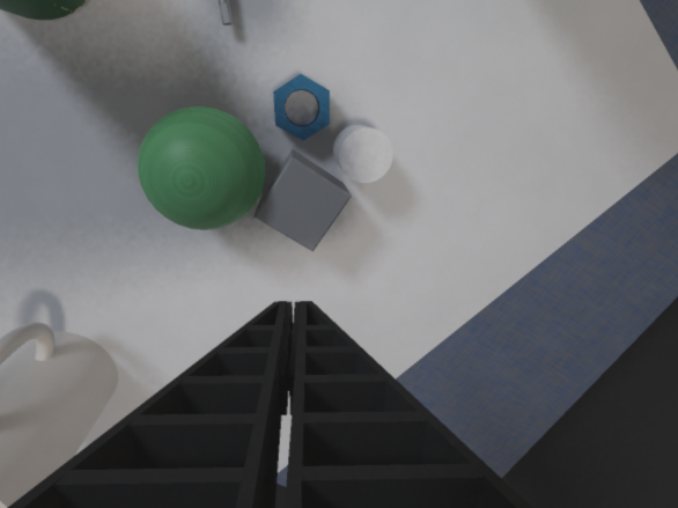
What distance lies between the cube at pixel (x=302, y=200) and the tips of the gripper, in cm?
10.7 cm

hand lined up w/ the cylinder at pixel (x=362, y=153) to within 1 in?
No

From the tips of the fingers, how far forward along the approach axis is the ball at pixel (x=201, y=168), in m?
0.081 m

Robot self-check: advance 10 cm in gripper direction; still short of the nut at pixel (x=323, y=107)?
Yes

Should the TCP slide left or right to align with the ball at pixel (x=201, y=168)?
Left

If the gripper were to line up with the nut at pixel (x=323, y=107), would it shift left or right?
Right

